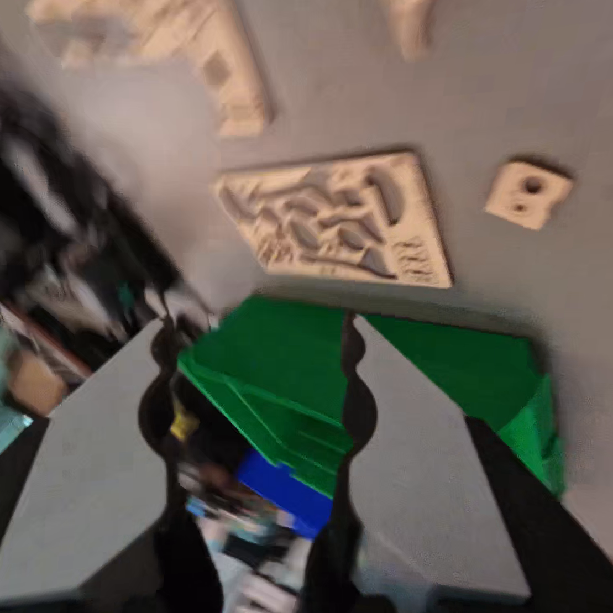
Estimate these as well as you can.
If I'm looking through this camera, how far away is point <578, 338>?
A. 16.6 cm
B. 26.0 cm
B. 26.0 cm
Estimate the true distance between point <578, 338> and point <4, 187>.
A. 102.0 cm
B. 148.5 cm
B. 148.5 cm
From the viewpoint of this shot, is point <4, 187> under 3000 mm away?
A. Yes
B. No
A. Yes
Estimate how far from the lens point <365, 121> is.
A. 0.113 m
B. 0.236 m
B. 0.236 m
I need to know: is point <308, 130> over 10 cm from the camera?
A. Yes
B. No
A. Yes
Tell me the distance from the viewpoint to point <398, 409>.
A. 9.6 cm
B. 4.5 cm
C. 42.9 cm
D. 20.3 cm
A. 9.6 cm
